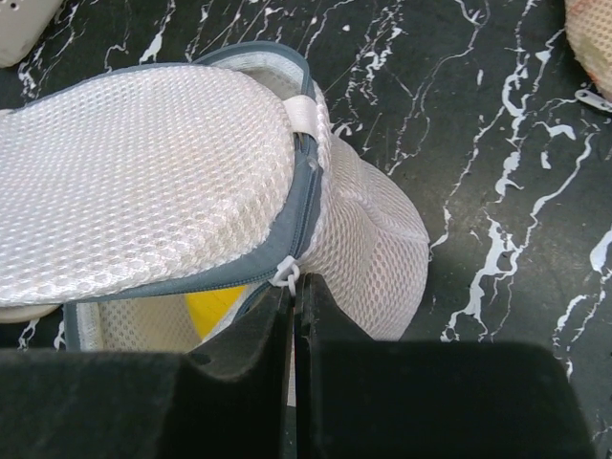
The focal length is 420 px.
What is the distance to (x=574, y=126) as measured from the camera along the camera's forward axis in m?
0.248

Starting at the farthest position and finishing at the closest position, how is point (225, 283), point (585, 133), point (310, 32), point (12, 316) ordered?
point (12, 316)
point (310, 32)
point (585, 133)
point (225, 283)

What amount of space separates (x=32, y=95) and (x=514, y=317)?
17.85 inches

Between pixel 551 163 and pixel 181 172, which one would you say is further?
pixel 551 163

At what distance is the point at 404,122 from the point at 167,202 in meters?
0.201

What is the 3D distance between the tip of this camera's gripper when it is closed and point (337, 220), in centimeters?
2.6

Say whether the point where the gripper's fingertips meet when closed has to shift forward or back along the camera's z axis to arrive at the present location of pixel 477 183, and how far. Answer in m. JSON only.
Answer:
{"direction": "forward", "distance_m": 0.116}

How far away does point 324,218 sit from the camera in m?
0.140

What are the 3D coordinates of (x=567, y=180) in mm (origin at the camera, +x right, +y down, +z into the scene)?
(161, -30, 248)

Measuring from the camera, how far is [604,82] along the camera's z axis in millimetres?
225

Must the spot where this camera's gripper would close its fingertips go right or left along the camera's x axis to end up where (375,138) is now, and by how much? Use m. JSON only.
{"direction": "right", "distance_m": 0.052}

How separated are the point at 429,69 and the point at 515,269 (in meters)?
0.144

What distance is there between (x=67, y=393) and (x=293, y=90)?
15.6 cm

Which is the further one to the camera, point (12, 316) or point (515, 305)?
point (12, 316)

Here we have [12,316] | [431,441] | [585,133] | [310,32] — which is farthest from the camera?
[12,316]

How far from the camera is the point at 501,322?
0.256 meters

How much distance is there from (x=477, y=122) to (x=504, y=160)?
0.098 ft

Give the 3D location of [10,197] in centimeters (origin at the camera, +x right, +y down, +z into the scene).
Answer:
(-9.3, -1.0, 13.3)

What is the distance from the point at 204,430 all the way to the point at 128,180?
0.108 meters

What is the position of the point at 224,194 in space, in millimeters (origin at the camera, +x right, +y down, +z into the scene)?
(-25, -11, 129)

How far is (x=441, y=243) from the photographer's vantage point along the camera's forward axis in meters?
0.270

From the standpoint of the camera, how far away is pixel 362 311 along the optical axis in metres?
0.182

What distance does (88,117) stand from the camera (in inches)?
6.30

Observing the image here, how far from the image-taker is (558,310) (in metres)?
0.246

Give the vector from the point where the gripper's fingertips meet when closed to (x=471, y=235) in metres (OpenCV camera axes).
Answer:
(0.111, -0.015, 0.115)

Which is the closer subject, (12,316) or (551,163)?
(551,163)

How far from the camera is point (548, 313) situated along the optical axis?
24.7cm
